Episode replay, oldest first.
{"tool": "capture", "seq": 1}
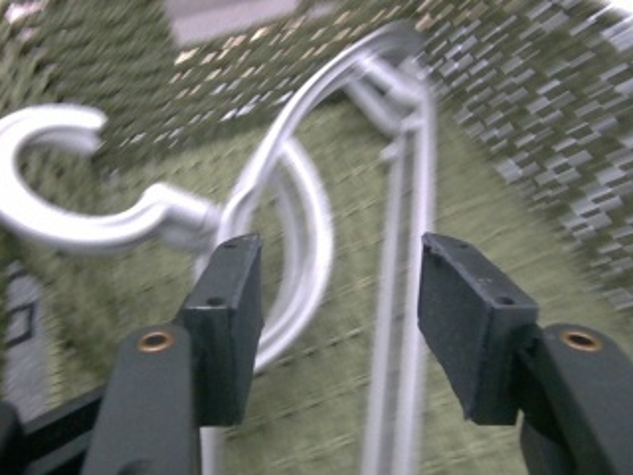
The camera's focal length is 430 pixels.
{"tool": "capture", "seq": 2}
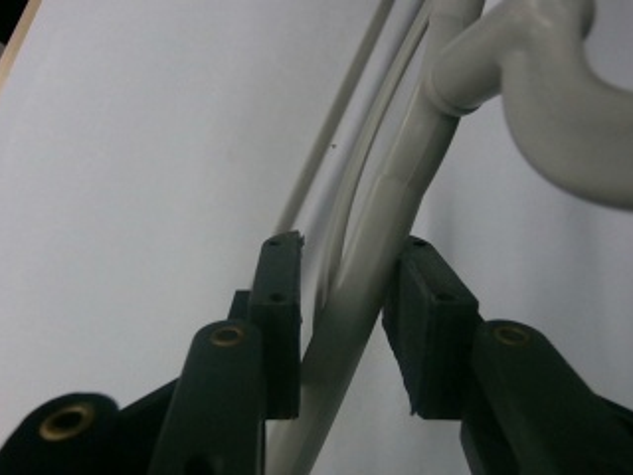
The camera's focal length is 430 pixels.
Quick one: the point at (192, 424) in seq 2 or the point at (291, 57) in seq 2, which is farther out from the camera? point at (291, 57) in seq 2
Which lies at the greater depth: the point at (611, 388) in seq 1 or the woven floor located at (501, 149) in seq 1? woven floor located at (501, 149) in seq 1
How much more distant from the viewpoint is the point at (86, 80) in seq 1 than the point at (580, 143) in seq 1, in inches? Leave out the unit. 1.3
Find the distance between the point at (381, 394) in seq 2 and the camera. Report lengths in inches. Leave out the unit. 6.1
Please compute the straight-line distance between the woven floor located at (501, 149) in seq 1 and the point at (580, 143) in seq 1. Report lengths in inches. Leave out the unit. 2.3
